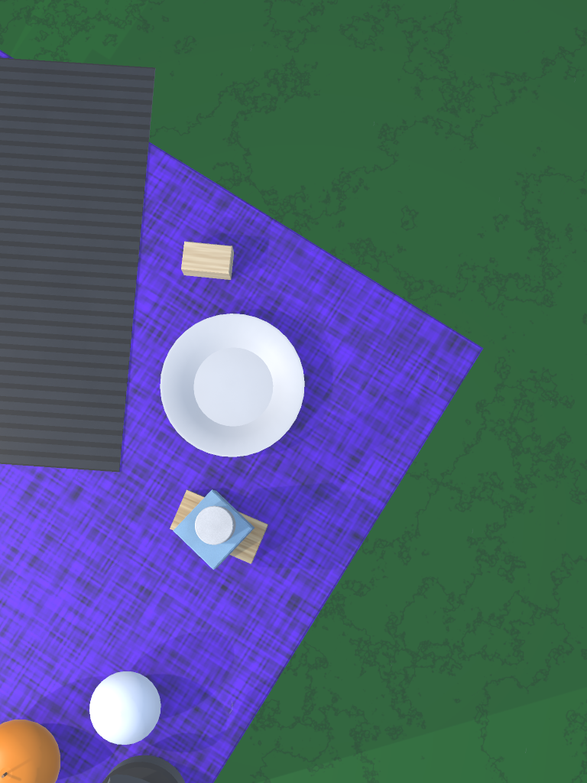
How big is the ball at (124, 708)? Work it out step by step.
True size ≈ 6.5 cm
Edges: (124, 671), (124, 744)
Size in pixels = 744 - 671 = 73 px
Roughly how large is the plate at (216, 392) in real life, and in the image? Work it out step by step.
True size ≈ 14.3 cm
Edges: (168, 417), (296, 353)
Size in pixels = sqrt((296 - 168)^2 + (417 - 353)^2) = 143 px
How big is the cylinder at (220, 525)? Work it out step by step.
True size ≈ 3.5 cm
Edges: (195, 525), (235, 525)
Size in pixels = 235 - 195 = 40 px
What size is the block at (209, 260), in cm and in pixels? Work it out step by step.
True size ≈ 5.0 cm
Edges: (183, 258), (232, 263)
Size in pixels = sqrt((232 - 183)^2 + (263 - 258)^2) = 49 px
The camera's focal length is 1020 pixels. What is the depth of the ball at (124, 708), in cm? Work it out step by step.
Distance from the camera = focal length * true size / size in pixels = 1020 * 6.5 / 73 = 90.8 cm
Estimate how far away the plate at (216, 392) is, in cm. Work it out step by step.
Distance from the camera = focal length * true size / size in pixels = 1020 * 14.3 / 143 = 102.0 cm
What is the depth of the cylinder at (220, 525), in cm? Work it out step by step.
Distance from the camera = focal length * true size / size in pixels = 1020 * 3.5 / 40 = 89.2 cm
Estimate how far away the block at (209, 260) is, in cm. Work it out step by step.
Distance from the camera = focal length * true size / size in pixels = 1020 * 5.0 / 49 = 104.1 cm
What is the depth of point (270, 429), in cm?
102.1
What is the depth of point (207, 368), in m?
1.04
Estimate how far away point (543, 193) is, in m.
1.94
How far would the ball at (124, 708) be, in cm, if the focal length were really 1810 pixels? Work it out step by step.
Distance from the camera = focal length * true size / size in pixels = 1810 * 6.5 / 73 = 161.2 cm
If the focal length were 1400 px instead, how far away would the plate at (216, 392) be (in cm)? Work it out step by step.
Distance from the camera = focal length * true size / size in pixels = 1400 * 14.3 / 143 = 140.0 cm
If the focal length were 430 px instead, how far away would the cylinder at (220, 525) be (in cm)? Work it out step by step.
Distance from the camera = focal length * true size / size in pixels = 430 * 3.5 / 40 = 37.6 cm
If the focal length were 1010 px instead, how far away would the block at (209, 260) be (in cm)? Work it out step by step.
Distance from the camera = focal length * true size / size in pixels = 1010 * 5.0 / 49 = 103.1 cm
